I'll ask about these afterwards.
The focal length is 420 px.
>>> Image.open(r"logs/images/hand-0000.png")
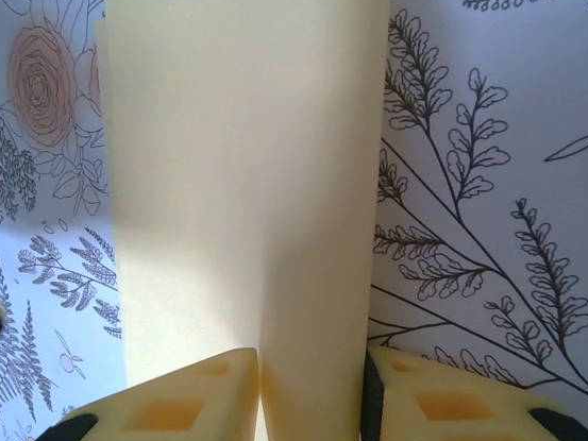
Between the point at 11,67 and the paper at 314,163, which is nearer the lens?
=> paper at 314,163
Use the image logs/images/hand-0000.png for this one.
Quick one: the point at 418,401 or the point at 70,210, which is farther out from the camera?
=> point at 70,210
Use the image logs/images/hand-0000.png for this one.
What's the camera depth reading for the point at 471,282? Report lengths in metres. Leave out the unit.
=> 0.078
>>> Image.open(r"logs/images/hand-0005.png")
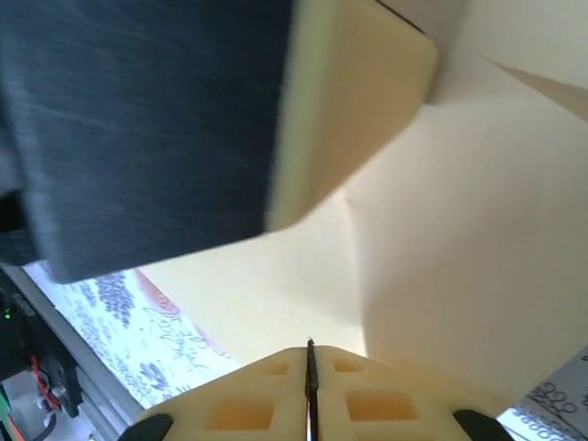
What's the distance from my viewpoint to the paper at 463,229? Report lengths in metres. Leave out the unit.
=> 0.084
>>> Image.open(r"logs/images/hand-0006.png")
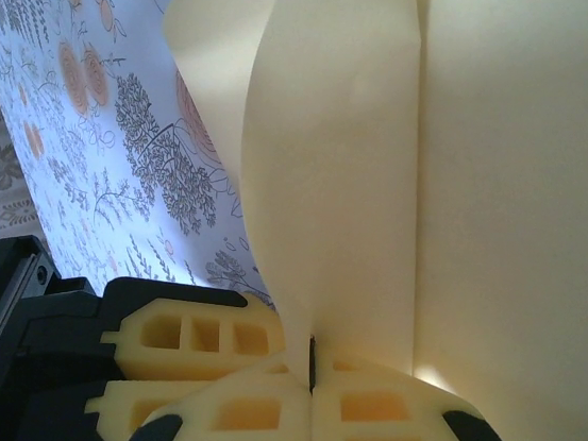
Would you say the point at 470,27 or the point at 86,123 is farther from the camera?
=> point at 86,123
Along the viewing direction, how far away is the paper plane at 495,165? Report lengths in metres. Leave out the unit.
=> 0.066
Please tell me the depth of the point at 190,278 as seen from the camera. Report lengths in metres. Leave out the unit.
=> 0.191
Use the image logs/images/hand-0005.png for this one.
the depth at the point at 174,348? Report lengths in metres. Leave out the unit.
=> 0.201
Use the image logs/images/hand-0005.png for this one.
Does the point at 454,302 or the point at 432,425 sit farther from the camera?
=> point at 454,302
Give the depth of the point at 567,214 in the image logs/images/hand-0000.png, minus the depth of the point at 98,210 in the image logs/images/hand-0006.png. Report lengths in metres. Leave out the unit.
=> -0.217
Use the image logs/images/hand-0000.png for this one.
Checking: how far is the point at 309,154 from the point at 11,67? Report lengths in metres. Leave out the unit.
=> 0.124
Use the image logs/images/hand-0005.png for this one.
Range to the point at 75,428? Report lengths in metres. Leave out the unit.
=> 0.401
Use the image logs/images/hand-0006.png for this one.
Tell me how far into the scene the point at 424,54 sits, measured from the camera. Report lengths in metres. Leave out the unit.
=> 0.068
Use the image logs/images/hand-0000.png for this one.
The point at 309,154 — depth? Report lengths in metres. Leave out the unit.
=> 0.087
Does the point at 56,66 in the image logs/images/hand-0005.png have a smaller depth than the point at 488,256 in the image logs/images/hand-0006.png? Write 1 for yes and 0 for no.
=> 1
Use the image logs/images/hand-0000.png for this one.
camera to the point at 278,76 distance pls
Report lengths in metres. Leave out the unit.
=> 0.088
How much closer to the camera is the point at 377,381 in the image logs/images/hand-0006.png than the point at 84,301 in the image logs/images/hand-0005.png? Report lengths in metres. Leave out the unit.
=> 0.207
